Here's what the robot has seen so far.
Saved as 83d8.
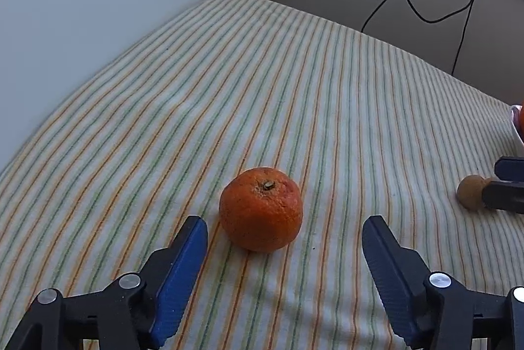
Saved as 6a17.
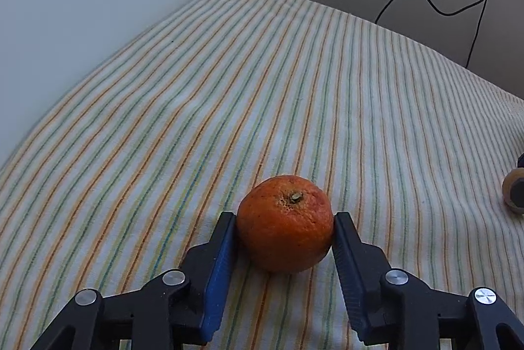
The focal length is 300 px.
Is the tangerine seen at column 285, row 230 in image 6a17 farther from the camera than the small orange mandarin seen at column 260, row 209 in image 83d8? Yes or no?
No.
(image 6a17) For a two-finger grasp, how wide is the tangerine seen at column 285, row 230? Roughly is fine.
36 millimeters.
